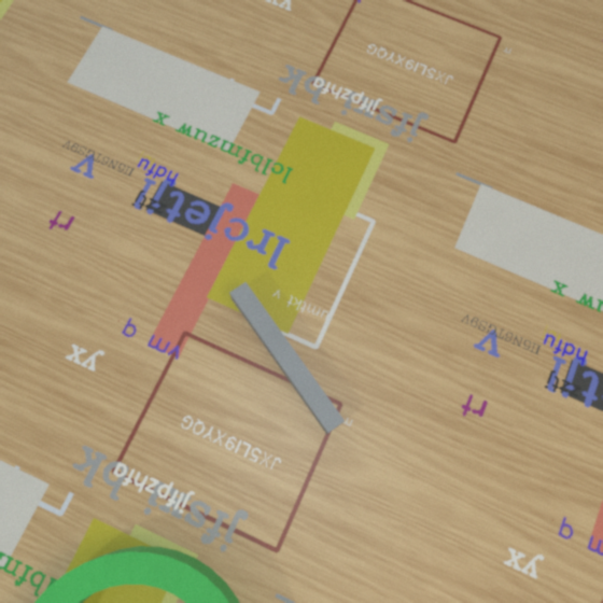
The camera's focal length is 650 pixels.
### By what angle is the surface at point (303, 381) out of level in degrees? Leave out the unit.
0

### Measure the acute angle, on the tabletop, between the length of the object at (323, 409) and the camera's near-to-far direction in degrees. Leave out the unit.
40

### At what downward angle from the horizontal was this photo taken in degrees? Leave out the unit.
75

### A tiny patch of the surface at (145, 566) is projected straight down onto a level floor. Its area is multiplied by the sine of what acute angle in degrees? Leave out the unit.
90

